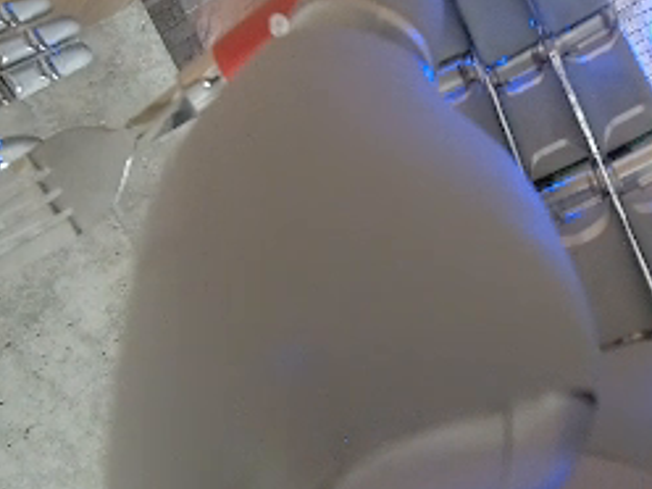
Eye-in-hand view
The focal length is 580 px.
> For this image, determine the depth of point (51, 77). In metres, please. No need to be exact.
Approximately 0.45 metres.
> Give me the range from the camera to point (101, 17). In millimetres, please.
Approximately 983 millimetres.
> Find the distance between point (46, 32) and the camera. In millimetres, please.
Approximately 448 millimetres.
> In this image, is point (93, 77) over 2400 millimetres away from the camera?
No.
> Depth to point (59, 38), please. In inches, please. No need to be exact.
Approximately 18 inches.
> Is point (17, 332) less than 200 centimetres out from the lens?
Yes.
